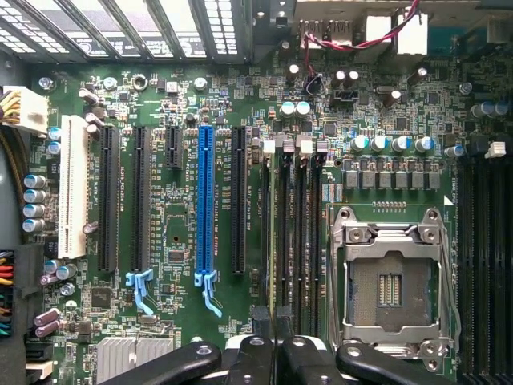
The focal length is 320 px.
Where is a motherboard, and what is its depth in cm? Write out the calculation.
Position in the image: (214, 192)
Edges: (29, 220), (457, 215)
Apparent span = √((457 - 29)² + (220 - 215)²) = 428 px
Actual span ≈ 27.1 cm
Distance = focal length · actual span / apparent span = 320 · 27.1 / 428 = 20.3 cm
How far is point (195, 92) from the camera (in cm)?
20.4
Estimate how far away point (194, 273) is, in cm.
20.1
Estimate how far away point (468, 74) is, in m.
0.204
